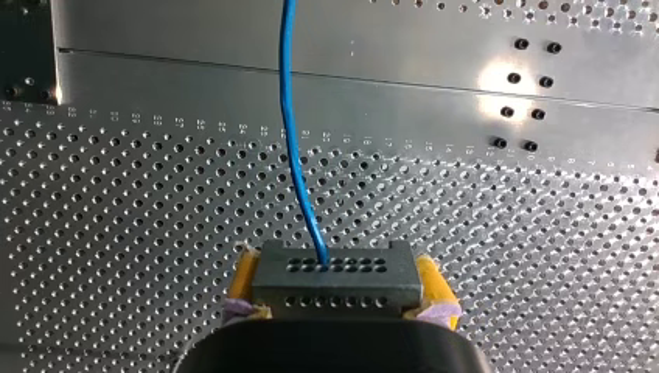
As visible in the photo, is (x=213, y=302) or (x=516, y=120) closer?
(x=516, y=120)

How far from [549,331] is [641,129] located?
0.230 metres

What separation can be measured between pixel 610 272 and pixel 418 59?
1.001 feet

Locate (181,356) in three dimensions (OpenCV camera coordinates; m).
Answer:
(-0.167, 0.175, 0.522)

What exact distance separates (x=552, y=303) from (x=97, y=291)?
487 millimetres

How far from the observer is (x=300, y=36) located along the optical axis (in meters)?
0.420

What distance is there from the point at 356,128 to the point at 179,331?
0.964 ft

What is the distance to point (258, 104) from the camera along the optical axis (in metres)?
0.438

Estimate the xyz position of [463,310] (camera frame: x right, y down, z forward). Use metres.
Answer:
(0.144, 0.120, 0.509)

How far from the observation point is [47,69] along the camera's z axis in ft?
1.386

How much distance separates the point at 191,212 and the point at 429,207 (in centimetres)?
23.9

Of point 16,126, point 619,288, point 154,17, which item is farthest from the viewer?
point 619,288

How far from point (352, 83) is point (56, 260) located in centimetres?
35.1

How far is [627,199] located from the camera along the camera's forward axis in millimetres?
471

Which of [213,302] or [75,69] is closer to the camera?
[75,69]

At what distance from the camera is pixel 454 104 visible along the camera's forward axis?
0.439m

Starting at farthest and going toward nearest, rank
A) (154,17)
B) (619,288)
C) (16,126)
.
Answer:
(619,288) > (16,126) > (154,17)

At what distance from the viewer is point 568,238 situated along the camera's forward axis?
483mm

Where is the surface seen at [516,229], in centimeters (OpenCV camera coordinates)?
(18.9, 3.0, 48.0)

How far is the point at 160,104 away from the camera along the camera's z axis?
43.7 cm

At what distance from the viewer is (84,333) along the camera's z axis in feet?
1.680

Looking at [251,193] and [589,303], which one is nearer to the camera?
[251,193]

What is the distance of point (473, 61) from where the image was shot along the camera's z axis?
428 mm
